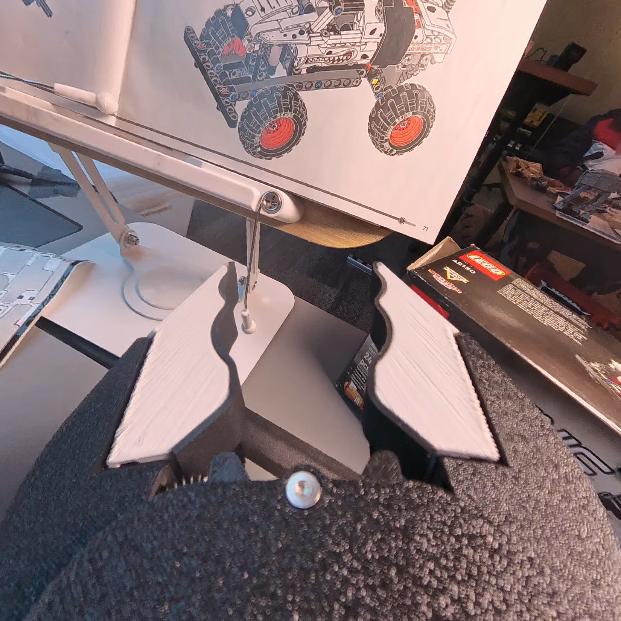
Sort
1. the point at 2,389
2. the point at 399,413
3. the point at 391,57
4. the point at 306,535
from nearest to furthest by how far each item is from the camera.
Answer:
the point at 306,535 → the point at 399,413 → the point at 391,57 → the point at 2,389

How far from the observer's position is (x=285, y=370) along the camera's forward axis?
0.284 meters

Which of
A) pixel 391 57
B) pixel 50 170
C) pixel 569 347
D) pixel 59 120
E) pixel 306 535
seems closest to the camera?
pixel 306 535

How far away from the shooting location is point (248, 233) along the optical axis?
22.5 centimetres

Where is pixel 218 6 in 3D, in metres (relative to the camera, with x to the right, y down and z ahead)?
(-0.044, -0.146, 0.138)

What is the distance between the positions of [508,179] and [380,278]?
5.289 ft

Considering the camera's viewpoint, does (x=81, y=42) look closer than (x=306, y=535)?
No

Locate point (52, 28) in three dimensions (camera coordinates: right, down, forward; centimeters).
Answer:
(-13.5, -14.7, 14.9)

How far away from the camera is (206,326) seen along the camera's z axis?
94mm

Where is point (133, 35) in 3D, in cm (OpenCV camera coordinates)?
(-9.2, -14.2, 14.8)

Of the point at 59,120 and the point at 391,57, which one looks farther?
the point at 59,120

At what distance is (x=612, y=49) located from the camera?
2.233 m

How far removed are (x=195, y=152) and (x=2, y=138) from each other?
2.689ft

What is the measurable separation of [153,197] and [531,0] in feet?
1.575

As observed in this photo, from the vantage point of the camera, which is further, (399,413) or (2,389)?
(2,389)

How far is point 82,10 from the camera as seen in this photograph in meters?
0.145

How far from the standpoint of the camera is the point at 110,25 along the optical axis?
0.146m

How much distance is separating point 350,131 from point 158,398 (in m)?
0.140

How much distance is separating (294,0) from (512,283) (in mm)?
210

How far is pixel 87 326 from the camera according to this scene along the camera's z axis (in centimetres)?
25.4

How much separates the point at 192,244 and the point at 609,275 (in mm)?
1729

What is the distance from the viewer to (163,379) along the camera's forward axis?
0.077 m

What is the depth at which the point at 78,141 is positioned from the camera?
154 mm
